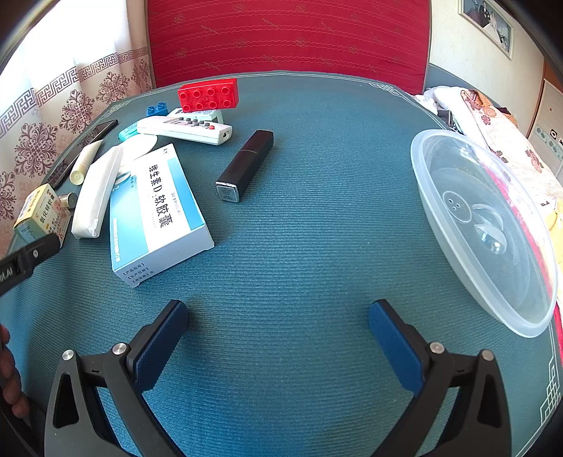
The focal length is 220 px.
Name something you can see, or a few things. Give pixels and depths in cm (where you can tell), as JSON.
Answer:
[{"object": "black lipstick tube", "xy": [247, 165], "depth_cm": 15.5}, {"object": "clear plastic bowl", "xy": [493, 224]}]

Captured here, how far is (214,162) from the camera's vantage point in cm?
17.9

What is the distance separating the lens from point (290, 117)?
23.2 cm

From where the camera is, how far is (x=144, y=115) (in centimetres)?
27.3

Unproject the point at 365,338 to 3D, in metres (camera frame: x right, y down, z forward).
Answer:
(0.046, 0.050, 0.097)

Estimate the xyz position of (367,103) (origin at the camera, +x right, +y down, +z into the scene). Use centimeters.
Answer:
(15.0, -22.7, 28.3)

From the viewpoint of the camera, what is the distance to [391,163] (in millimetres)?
183

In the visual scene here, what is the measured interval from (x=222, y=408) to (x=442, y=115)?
3.657 feet

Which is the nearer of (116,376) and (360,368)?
(116,376)

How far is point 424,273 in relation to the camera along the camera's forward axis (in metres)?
0.116

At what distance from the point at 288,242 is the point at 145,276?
9.3 cm

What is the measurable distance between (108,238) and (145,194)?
5.0 cm

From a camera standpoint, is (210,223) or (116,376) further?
(210,223)

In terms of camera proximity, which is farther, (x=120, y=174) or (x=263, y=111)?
(x=263, y=111)

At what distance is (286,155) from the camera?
0.601 ft

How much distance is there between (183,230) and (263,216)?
53 mm

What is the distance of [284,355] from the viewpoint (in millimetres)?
94

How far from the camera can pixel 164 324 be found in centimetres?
8.0
